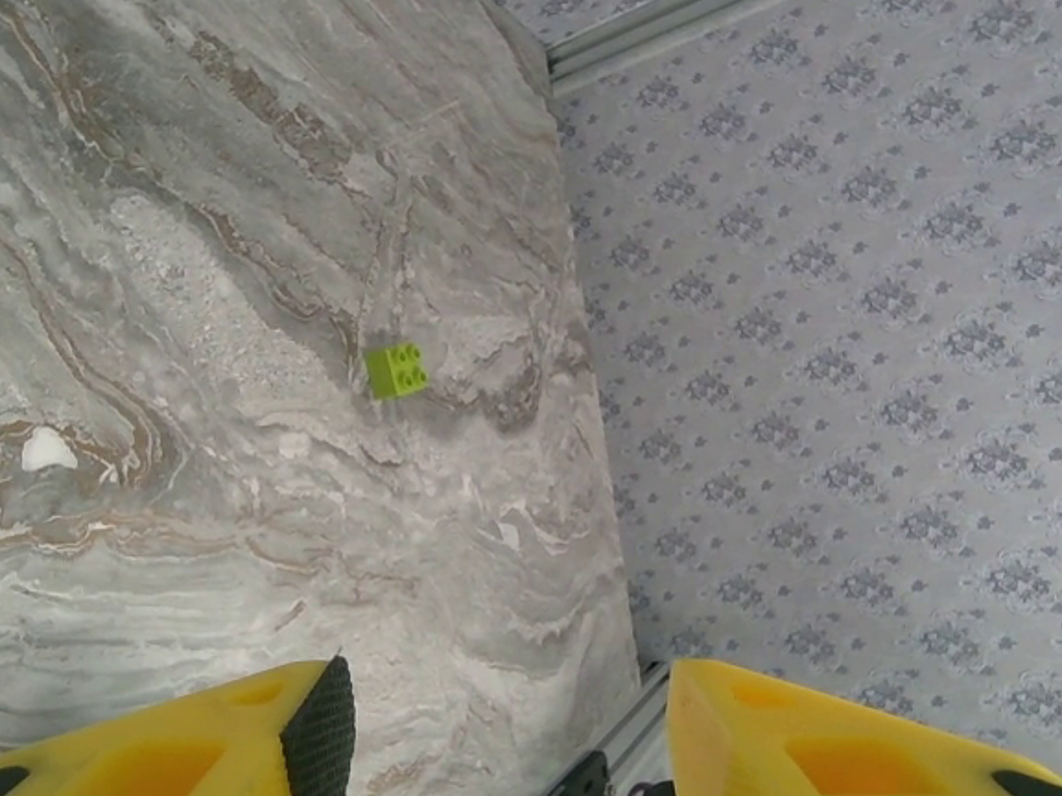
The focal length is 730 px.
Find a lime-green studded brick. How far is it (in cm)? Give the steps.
Pixel: (395, 365)
Opposite edges: (370, 376), (421, 366)
Size in the image = sqrt((421 - 370)^2 + (376 - 366)^2) = 52 px
True size: about 3.4 cm
Depth = focal length * true size / size in the image = 730 * 3.4 / 52 = 47.7 cm
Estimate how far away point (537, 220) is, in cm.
72.4
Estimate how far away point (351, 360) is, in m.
0.45
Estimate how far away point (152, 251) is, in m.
0.34
